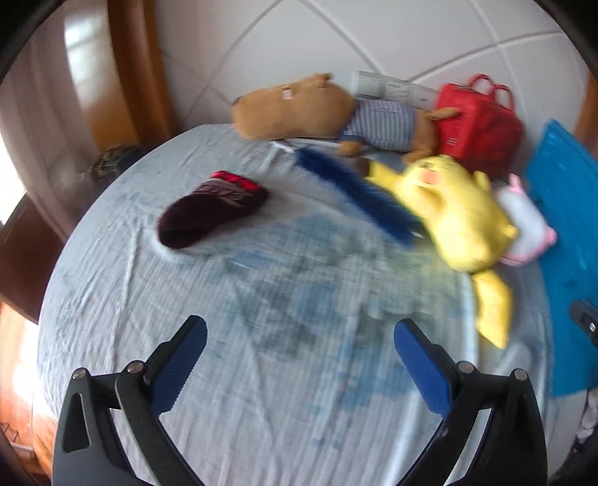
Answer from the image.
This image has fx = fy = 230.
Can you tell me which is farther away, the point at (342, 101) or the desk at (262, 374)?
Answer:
The point at (342, 101).
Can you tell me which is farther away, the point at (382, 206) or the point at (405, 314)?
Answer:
The point at (382, 206).
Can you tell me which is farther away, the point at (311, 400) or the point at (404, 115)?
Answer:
The point at (404, 115).
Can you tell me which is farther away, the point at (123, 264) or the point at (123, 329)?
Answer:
The point at (123, 264).
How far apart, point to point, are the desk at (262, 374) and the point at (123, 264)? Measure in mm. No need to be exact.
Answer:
~313 millimeters.
